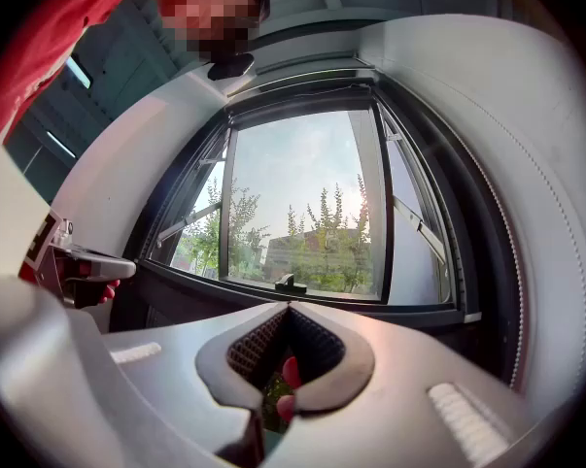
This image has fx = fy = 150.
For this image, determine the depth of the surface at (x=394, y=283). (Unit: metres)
~0.427 m.
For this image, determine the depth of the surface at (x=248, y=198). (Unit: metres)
~0.624 m.
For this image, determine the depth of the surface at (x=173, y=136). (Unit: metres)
~0.373 m.
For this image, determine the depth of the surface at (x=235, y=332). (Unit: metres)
~0.067 m.
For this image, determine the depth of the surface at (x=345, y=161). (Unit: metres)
~0.516 m.
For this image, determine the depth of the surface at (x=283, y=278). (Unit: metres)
~0.561 m.
